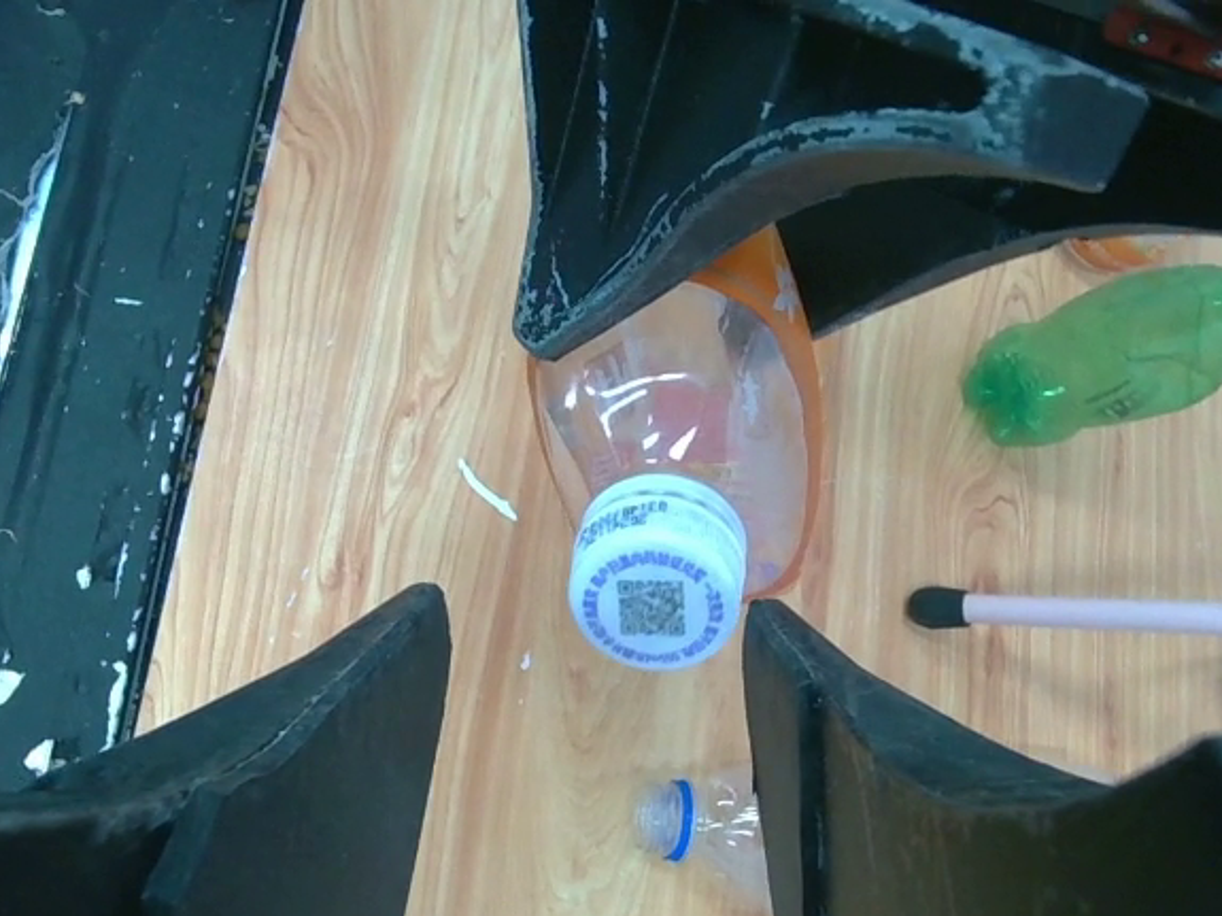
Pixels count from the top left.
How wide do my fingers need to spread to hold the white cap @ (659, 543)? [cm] About 2.9 centimeters, judging by the image.
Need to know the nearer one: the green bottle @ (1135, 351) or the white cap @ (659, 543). The white cap, by the look of it.
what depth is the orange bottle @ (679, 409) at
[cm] Approximately 17.2 centimeters.
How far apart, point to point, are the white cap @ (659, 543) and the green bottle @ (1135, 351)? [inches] About 11.9 inches apart.
